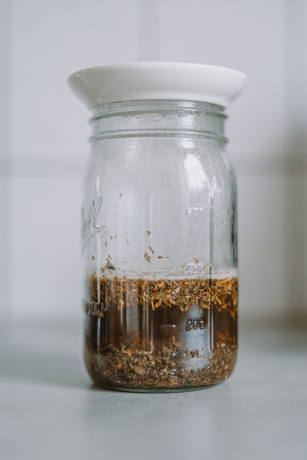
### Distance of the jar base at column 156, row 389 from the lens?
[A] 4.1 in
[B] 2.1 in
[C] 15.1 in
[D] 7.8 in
[C] 15.1 in

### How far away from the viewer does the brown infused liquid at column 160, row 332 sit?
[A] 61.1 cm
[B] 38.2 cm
[B] 38.2 cm

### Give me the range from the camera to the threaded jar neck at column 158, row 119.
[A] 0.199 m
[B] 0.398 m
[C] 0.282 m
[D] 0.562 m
[B] 0.398 m

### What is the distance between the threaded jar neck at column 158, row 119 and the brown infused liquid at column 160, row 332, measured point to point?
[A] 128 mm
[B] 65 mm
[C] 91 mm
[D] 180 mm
[A] 128 mm

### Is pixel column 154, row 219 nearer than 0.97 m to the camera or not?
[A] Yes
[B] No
[A] Yes

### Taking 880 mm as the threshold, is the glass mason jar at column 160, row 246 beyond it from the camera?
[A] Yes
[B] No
[B] No

